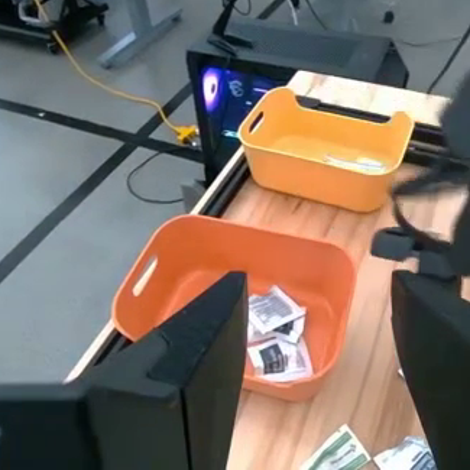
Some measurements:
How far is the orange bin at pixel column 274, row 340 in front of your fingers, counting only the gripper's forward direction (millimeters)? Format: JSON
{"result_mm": 292}

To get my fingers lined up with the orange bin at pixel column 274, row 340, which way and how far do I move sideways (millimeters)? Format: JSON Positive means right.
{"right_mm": -17}

